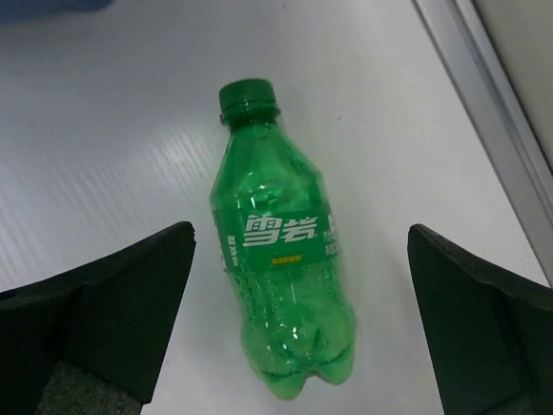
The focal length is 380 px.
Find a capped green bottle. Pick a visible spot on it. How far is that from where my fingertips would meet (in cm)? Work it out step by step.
Where the fingertips would meet: at (298, 231), depth ≈ 14.9 cm
Capped green bottle: at (283, 286), depth ≈ 18.1 cm
Ahead = object depth - fingertip depth = 18.1 - 14.9 = 3.2 cm
Right of the fingertips ≈ -0.9 cm
Down from the fingertips ≈ 3.1 cm
Straight-line distance = √(ahead² + right² + down²) = √(3.2² + (-0.9)² + 3.1²) = 4.5 cm
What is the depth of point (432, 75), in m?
0.256
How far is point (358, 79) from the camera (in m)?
0.245
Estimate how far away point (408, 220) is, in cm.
25.1
